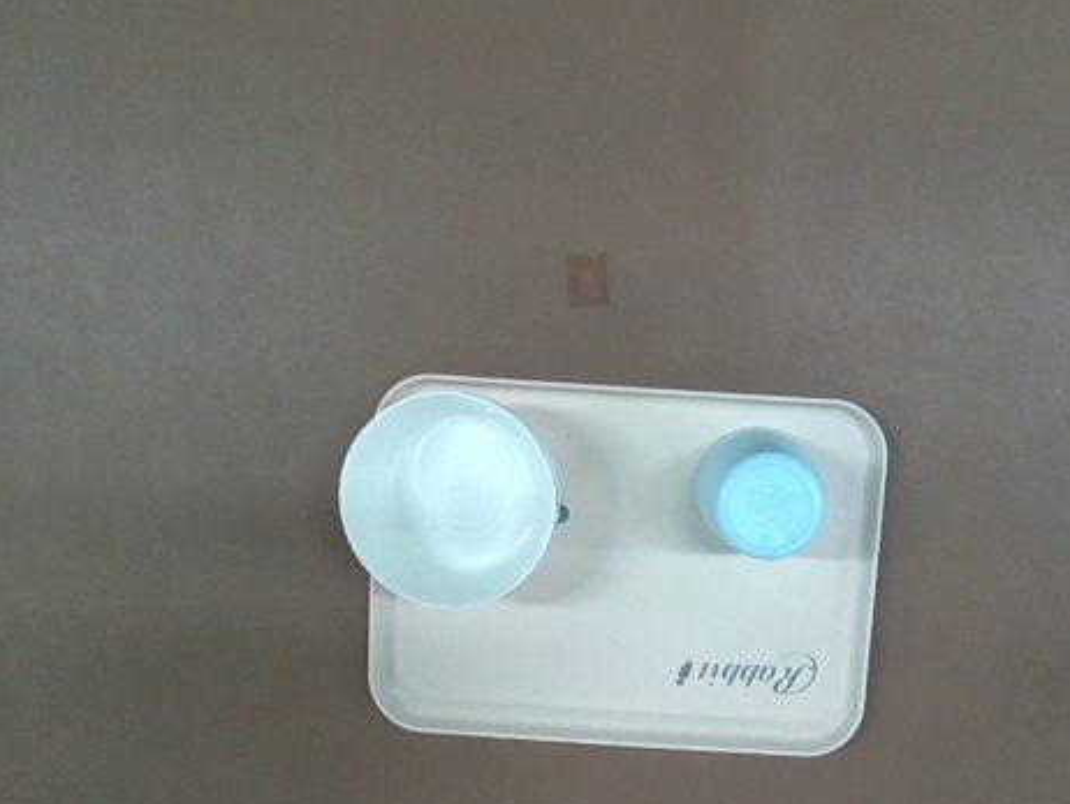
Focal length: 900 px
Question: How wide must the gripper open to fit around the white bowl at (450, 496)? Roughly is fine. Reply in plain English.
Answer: It's about 0.12 meters across.

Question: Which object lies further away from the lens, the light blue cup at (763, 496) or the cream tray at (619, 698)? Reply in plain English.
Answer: The cream tray is the more distant one.

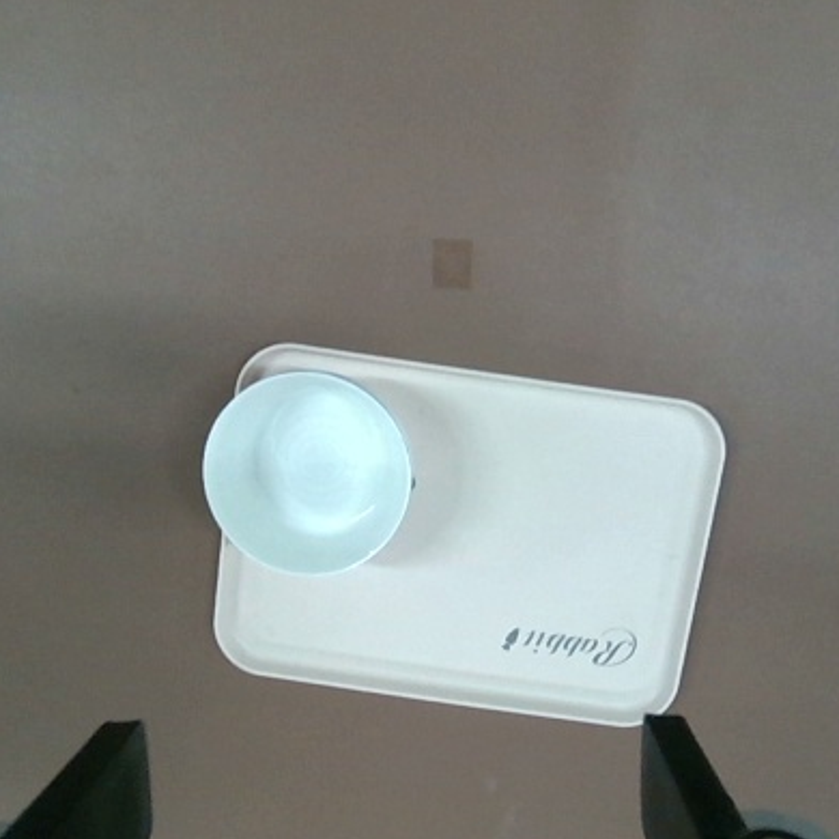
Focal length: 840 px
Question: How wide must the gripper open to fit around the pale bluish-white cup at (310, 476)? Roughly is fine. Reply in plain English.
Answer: It's about 0.12 meters across.

